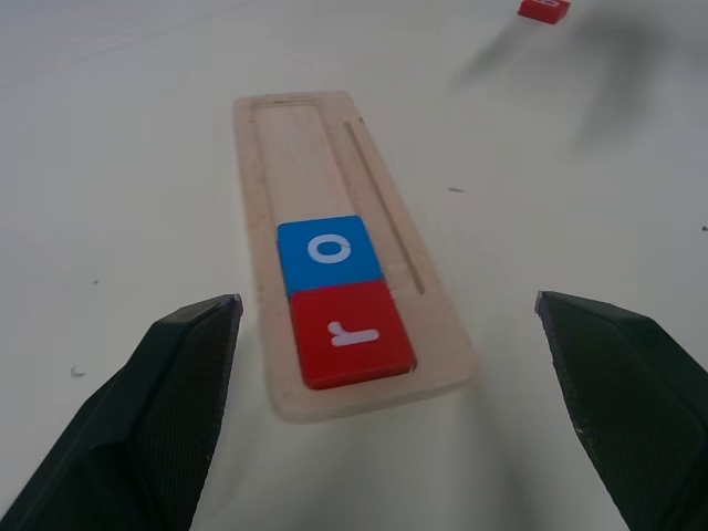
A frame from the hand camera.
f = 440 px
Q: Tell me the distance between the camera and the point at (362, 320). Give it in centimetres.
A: 12.4 cm, roughly.
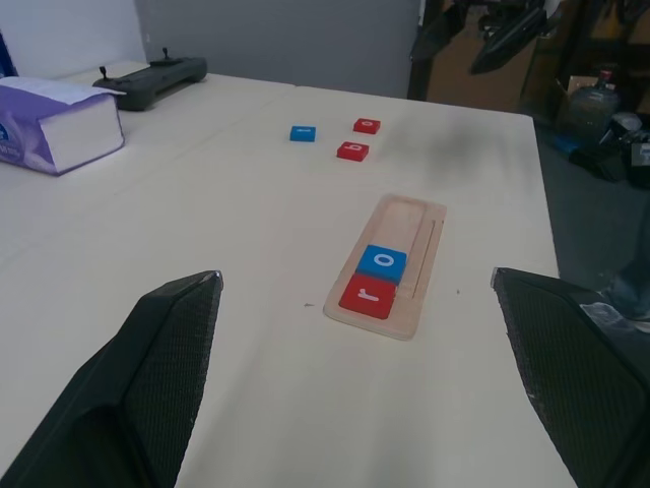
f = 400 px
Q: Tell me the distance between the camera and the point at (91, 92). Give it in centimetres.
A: 47.2 cm, roughly.
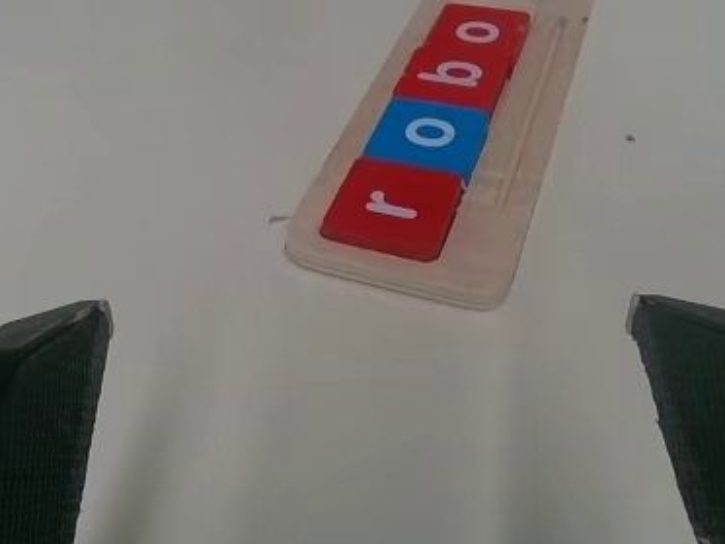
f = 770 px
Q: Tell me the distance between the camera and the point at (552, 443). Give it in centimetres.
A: 19.9 cm, roughly.
